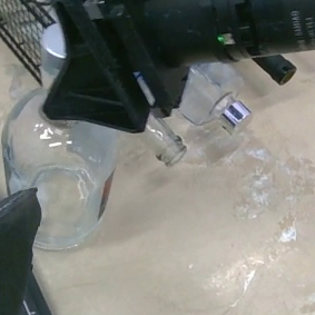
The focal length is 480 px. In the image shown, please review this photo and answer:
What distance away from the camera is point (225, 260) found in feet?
1.619

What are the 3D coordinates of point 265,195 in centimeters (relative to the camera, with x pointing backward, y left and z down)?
(-53.6, -12.3, 4.2)

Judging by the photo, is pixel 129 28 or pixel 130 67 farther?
pixel 130 67

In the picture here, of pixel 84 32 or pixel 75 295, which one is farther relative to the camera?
pixel 75 295

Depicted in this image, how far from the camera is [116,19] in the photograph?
0.744ft

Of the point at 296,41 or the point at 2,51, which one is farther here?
the point at 2,51

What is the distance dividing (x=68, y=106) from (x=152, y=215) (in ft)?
0.738

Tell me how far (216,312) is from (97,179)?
0.182 m

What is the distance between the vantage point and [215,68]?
1.735 ft

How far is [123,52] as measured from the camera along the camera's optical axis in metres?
0.246

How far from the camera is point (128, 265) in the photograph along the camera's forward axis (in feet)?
1.581

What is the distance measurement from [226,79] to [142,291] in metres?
0.237

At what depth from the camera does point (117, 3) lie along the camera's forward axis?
8.86 inches

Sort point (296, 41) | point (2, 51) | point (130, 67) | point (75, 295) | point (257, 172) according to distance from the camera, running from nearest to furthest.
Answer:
point (296, 41) < point (130, 67) < point (75, 295) < point (257, 172) < point (2, 51)

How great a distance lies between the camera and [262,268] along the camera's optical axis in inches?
19.39

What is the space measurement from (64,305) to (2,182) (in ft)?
0.464

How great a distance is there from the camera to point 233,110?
51.1 centimetres

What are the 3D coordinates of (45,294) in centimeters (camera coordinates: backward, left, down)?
(-46.1, 10.1, 12.4)

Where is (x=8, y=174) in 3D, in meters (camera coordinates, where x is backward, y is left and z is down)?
(-0.377, 0.112, 0.012)

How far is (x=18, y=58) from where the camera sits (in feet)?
1.949

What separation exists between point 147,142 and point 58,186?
14.6 centimetres

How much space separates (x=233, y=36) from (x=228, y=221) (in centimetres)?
31.3

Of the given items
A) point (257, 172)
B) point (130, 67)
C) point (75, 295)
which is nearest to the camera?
point (130, 67)
